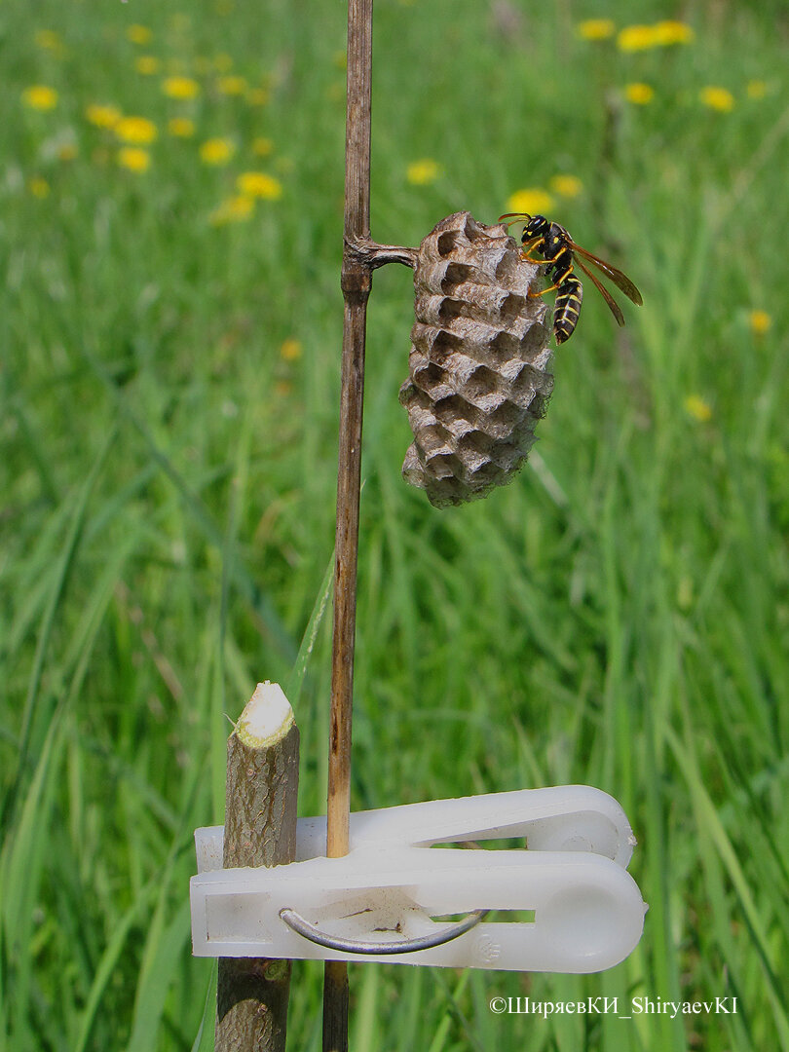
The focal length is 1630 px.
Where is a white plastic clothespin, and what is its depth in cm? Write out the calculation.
Pixel: (437, 886)
Edge pixels: (192, 906), (627, 875)
Apparent span = √((627 − 192)² + (906 − 875)²) = 436 px
True span ≈ 6.2 cm
Distance from the camera = focal length × true span / apparent span = 1630 × 6.2 / 436 = 23.2 cm
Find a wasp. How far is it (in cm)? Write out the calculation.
Pixel: (565, 271)
Edge pixels: (513, 211), (619, 324)
Apparent span = √((619 − 513)² + (324 − 211)²) = 155 px
True span ≈ 2.8 cm
Distance from the camera = focal length × true span / apparent span = 1630 × 2.8 / 155 = 29.4 cm
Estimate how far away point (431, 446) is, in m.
0.229
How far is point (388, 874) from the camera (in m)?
0.230
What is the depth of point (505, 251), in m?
0.223
